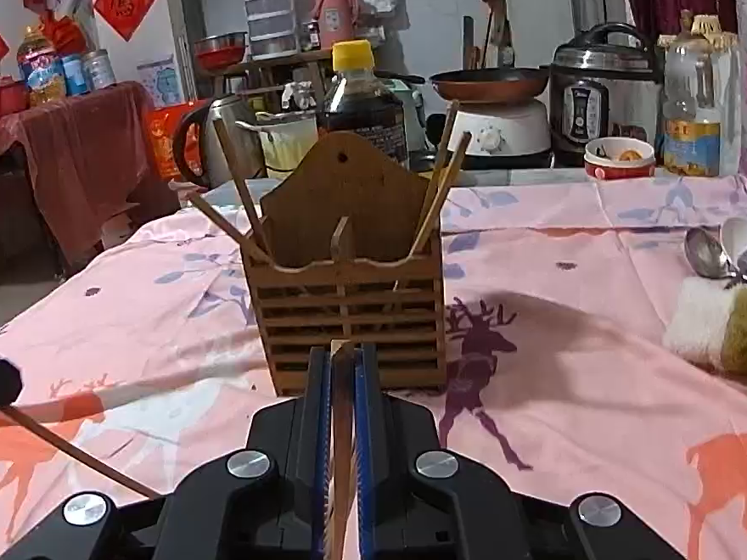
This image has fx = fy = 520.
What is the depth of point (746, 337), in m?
0.296
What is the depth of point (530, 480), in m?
0.288
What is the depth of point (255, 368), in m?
0.453
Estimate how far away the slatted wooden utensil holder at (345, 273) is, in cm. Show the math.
Actual span ≈ 14.4 cm
Edge pixels: (244, 267), (441, 257)
Span in pixels = √((441 − 244)² + (267 − 257)²) = 197 px
Depth = focal length × actual span ÷ span in pixels = 520 × 14.4 ÷ 197 = 38.0 cm
